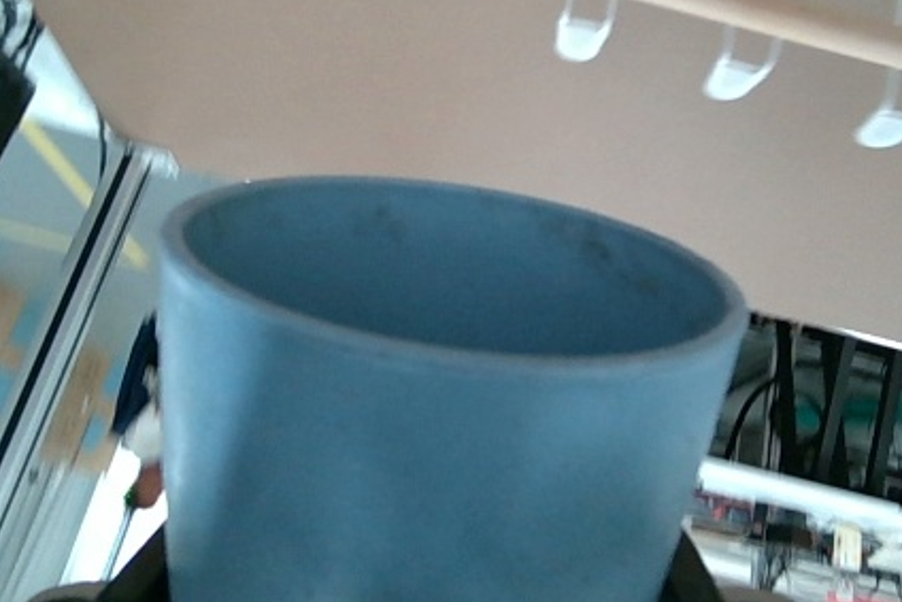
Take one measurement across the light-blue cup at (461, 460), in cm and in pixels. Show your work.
Physical size ≈ 7.0 cm
Opposite edges: (164, 460), (698, 460)
Size in the image = 698 − 164 = 534 px
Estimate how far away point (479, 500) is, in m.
0.093
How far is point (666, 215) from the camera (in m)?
0.809
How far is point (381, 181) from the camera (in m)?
0.148
